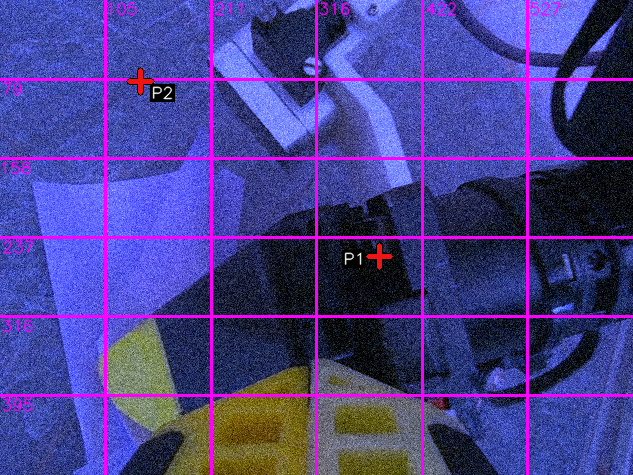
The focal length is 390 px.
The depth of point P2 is 18.8 centimetres.
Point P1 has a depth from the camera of 9.2 centimetres.
